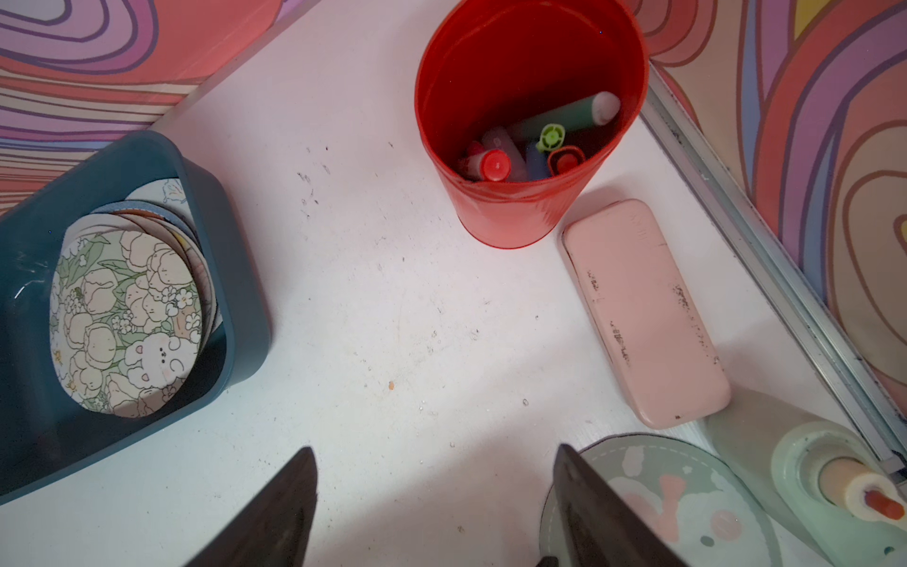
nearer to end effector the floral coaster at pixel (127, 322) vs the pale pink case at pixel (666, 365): pale pink case
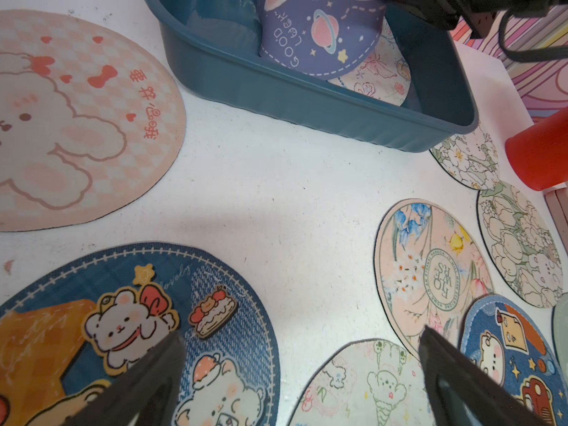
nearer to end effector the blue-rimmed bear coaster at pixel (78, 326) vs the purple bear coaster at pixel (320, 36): blue-rimmed bear coaster
